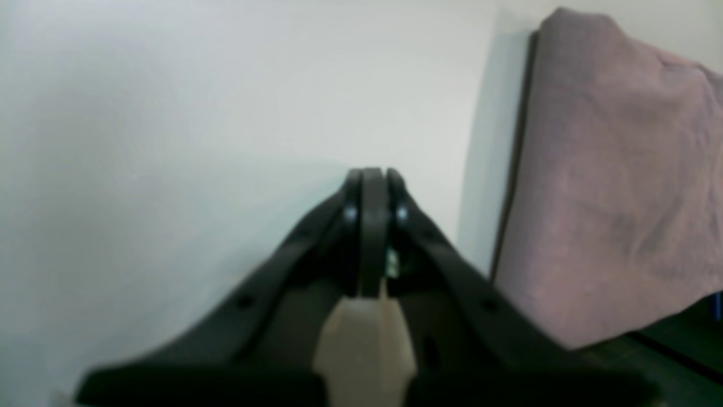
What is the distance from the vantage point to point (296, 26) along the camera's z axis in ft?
0.32

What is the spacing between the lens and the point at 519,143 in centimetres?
14.5

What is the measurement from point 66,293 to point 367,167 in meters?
0.10

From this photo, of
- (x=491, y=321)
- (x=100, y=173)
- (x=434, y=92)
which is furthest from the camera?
(x=434, y=92)

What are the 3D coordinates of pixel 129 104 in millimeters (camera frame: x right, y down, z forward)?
(-69, -30, 88)

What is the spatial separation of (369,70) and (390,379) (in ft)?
0.44

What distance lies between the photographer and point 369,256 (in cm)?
9.5

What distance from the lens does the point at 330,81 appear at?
106 millimetres

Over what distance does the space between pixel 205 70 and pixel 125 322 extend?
8.5 cm

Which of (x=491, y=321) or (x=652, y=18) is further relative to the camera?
(x=652, y=18)

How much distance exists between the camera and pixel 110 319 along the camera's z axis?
98mm

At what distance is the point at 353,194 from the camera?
3.89 inches

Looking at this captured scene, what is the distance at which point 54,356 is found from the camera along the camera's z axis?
9.5 cm

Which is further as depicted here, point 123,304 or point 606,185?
point 606,185

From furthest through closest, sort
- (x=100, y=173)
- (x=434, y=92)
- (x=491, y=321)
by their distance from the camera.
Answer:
(x=434, y=92) → (x=100, y=173) → (x=491, y=321)

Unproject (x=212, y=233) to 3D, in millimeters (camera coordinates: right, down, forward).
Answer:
(-53, 9, 104)

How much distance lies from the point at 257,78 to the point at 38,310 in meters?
0.10

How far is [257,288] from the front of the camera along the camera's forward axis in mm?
67

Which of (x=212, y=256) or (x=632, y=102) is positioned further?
(x=632, y=102)

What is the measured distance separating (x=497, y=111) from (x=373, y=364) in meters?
0.13

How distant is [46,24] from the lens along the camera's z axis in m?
0.08

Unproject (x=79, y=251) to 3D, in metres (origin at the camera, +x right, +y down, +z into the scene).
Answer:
(-0.087, 0.014, 0.091)

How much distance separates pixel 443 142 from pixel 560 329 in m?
0.12
